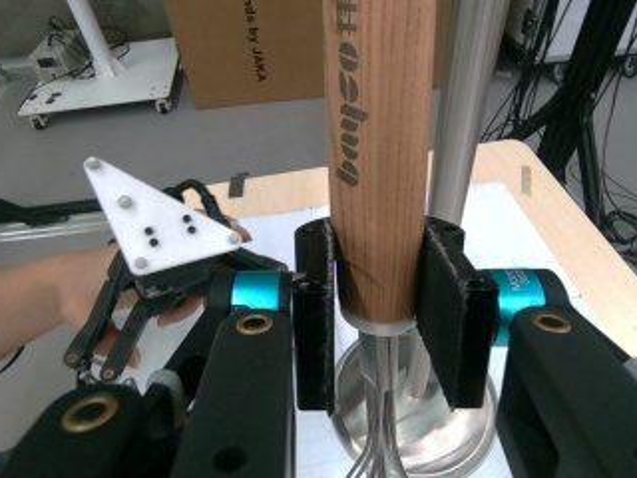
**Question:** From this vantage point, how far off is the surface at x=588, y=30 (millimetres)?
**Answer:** approximately 1182 mm

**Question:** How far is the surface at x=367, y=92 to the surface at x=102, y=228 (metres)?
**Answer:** approximately 1.579 m

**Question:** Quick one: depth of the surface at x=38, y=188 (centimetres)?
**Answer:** approximately 167.9 cm

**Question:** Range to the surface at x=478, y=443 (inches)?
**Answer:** approximately 13.8 in

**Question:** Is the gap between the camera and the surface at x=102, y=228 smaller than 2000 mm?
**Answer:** yes

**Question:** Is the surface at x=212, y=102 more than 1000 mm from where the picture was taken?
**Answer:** yes

